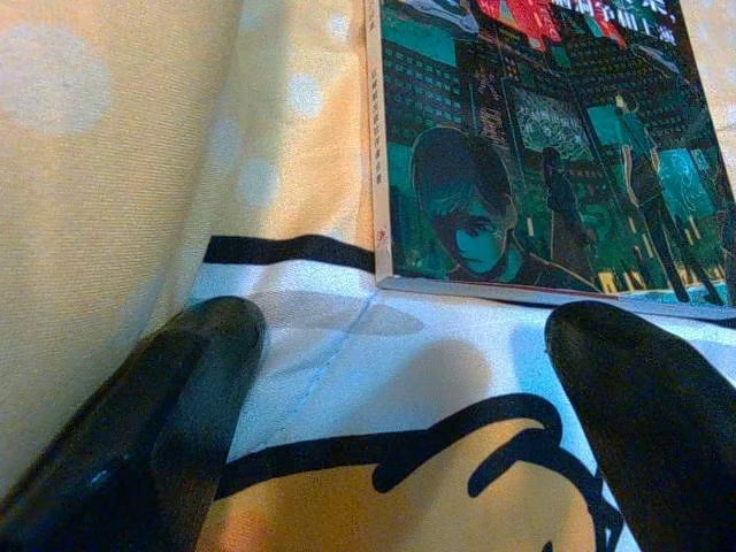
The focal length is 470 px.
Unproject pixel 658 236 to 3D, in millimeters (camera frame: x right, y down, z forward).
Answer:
(95, -13, 155)

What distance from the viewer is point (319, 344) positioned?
0.109 metres

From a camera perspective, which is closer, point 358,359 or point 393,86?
point 358,359

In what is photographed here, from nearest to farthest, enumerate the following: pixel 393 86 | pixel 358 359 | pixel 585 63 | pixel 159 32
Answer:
pixel 159 32 → pixel 358 359 → pixel 393 86 → pixel 585 63

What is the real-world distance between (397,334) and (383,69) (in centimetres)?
7.5

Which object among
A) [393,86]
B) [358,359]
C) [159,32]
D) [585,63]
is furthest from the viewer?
[585,63]

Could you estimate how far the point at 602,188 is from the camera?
0.499ft

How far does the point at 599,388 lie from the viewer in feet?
0.278

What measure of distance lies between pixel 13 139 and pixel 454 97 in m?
0.110

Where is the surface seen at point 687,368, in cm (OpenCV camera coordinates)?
(4.6, 1.4, 6.8)

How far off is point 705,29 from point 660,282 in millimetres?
161

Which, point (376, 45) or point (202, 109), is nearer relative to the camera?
point (202, 109)

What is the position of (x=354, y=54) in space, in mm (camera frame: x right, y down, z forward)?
(-6, -64, 136)

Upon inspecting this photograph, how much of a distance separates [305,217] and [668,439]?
87 mm

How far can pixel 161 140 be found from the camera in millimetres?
80

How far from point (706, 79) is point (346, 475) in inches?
9.13

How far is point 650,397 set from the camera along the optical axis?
2.74 inches

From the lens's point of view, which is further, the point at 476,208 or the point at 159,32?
the point at 476,208

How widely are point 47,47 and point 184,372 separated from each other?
53mm

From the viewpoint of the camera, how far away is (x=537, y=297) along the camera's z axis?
13.3 centimetres

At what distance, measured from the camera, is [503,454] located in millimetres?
120

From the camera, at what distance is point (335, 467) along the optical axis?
0.343 feet

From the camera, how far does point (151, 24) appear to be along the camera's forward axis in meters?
0.080
